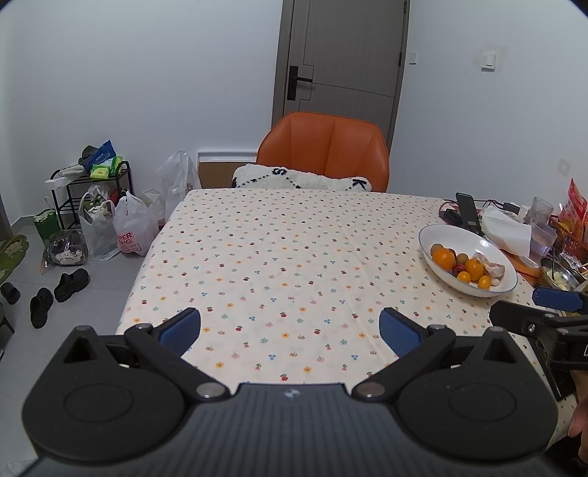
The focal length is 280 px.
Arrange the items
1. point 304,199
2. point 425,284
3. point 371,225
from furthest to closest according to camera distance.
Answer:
point 304,199 > point 371,225 > point 425,284

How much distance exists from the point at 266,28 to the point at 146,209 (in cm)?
134.3

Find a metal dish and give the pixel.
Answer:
(558,275)

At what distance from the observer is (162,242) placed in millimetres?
423

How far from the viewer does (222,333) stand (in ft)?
0.947

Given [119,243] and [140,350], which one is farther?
[119,243]

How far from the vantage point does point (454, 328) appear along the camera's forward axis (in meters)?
0.312

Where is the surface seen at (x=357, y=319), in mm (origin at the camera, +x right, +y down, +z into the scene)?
(80, 91, 325)

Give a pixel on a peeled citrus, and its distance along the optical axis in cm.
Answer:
(494, 270), 36.8 cm

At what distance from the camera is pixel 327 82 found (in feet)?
5.120

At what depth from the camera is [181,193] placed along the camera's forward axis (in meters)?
1.550

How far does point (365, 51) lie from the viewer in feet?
4.776

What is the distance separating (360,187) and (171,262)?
66.8cm

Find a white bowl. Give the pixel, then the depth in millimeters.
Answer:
[456,235], 483 millimeters

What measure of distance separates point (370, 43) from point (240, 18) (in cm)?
87.7

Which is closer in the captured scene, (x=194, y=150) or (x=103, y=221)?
(x=103, y=221)

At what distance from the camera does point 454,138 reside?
119.7cm

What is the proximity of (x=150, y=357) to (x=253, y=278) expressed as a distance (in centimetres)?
30.3

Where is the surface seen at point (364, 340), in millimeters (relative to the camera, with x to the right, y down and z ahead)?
(83, 109, 297)

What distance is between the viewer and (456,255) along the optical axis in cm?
46.4

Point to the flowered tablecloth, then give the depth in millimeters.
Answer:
[279, 257], 421 millimeters
